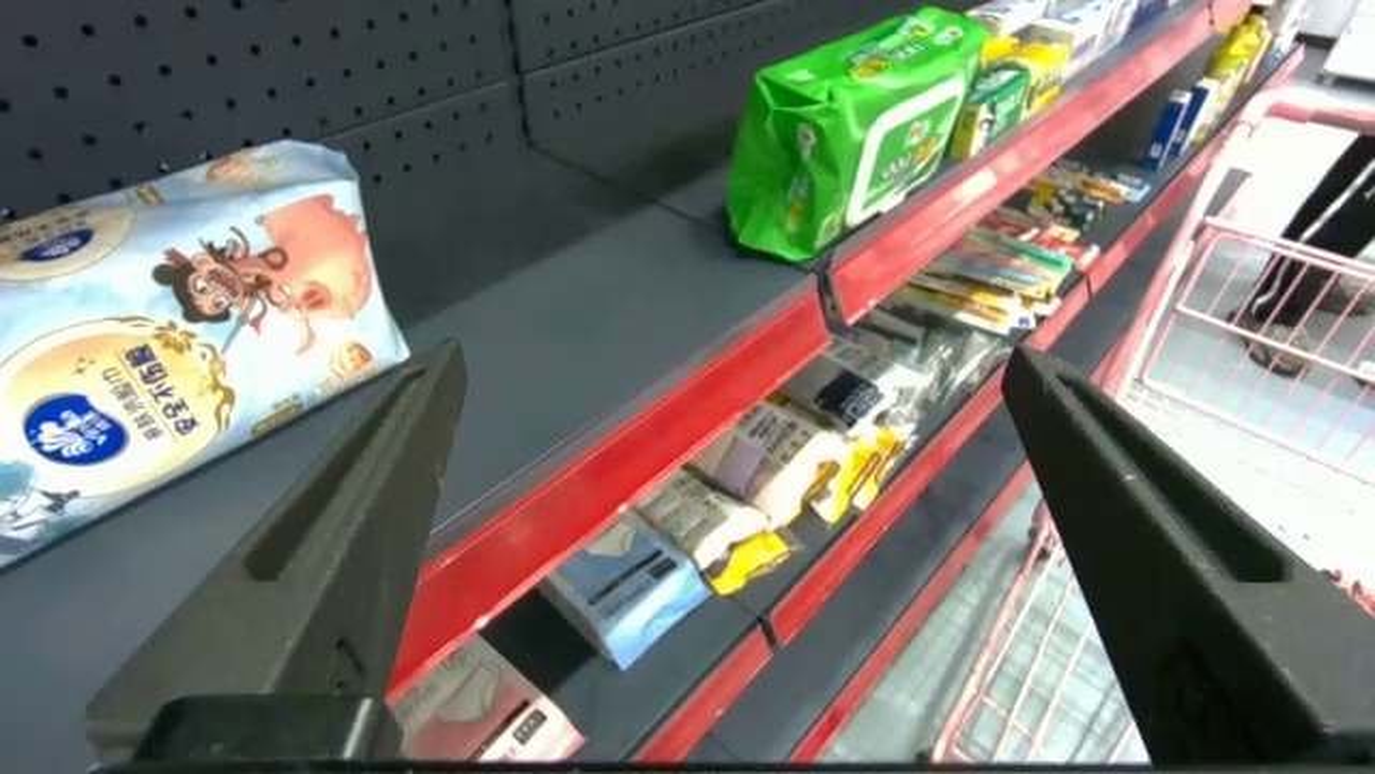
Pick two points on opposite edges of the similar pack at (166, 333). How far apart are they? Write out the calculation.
Physical span ≈ 12.3 cm
Opposite edges: (122, 189), (206, 460)
Apparent span = sqrt((206 - 122)^2 + (460 - 189)^2) = 284 px
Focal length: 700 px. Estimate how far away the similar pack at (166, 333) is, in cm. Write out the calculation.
Depth = focal length * physical span / apparent span = 700 * 12.3 / 284 = 30.3 cm
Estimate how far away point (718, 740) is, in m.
0.975
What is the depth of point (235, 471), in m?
0.327
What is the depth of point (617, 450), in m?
0.344
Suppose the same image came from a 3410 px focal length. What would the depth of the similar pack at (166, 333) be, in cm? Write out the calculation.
Depth = focal length * physical span / apparent span = 3410 * 12.3 / 284 = 147.7 cm
